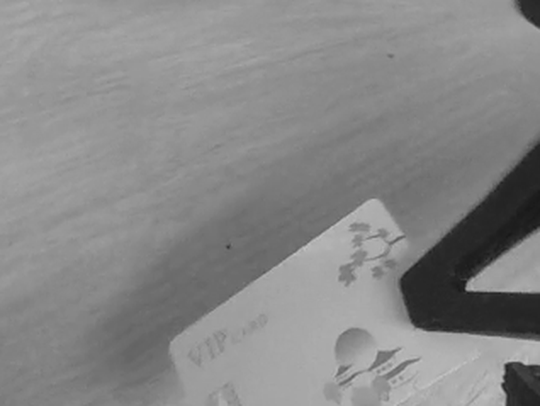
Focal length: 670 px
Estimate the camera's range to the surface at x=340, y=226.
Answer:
Roughly 20.3 cm
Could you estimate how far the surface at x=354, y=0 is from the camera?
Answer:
Roughly 44.2 cm
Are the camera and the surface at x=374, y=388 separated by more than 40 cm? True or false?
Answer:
False
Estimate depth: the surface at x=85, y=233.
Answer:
Roughly 29.3 cm
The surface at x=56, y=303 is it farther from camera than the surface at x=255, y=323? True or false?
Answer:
True
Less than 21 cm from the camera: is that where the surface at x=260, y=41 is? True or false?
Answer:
False
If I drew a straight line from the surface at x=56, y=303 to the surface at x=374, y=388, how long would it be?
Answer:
Roughly 14.5 cm
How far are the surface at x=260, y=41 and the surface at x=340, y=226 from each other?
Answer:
Roughly 21.9 cm
